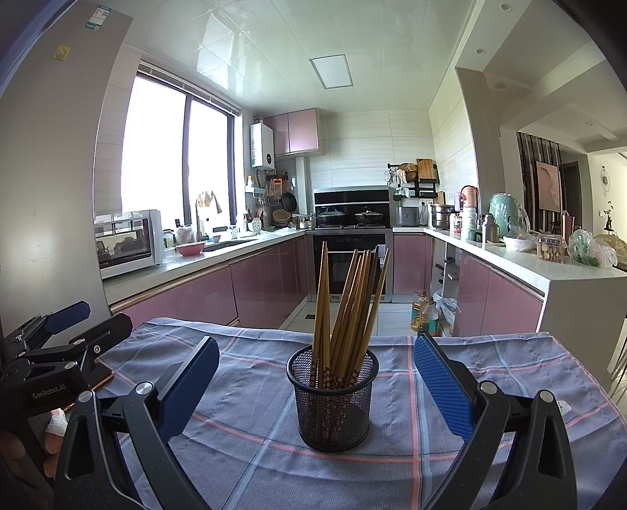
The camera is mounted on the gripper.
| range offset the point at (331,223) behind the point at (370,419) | 2.3 m |
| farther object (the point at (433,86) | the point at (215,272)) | the point at (433,86) |
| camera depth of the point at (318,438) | 0.2 m |
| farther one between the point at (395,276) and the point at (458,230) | the point at (395,276) |
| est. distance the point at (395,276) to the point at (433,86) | 2.1 m |
